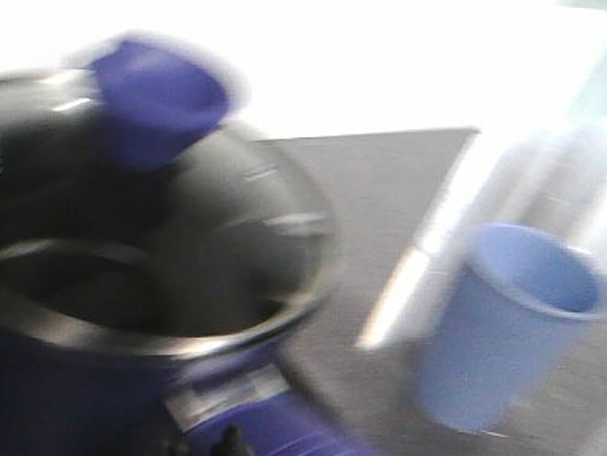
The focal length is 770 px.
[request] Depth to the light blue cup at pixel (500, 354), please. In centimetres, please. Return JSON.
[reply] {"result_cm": 42.7}
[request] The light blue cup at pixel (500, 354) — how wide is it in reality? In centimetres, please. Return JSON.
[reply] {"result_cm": 6.7}
